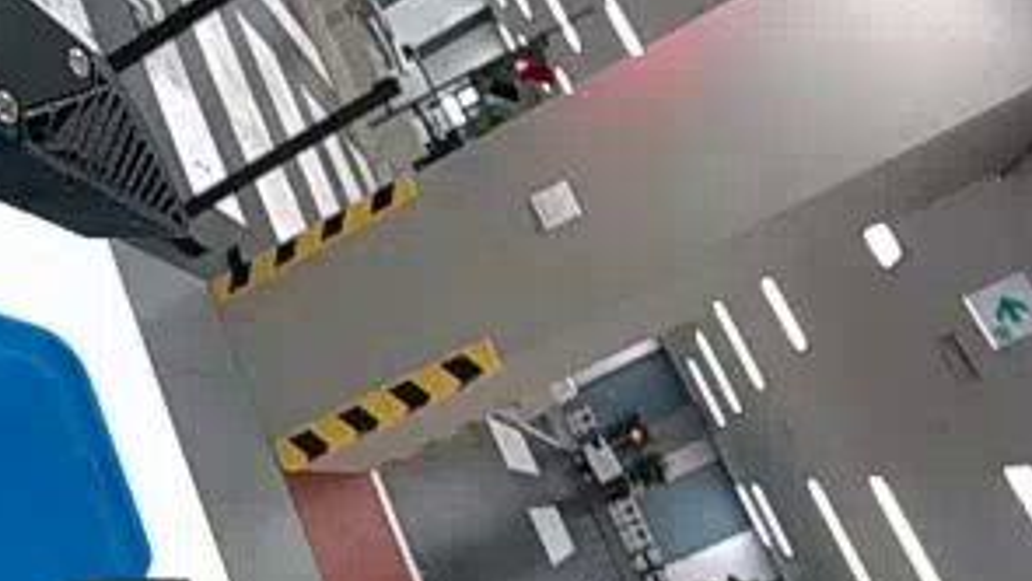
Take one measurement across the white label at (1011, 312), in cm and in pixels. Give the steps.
Actual size ≈ 21.9 cm
Edge pixels: (997, 284), (1024, 337)
Size in pixels = √((1024 - 997)² + (337 - 284)²) = 59 px
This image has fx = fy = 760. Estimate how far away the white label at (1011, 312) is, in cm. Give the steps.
Depth = focal length · actual size / size in pixels = 760 · 21.9 / 59 = 282.1 cm
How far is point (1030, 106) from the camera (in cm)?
216.3
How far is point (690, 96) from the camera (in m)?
2.290
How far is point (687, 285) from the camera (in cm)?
246.6
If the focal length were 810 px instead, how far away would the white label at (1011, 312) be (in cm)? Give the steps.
Depth = focal length · actual size / size in pixels = 810 · 21.9 / 59 = 300.7 cm
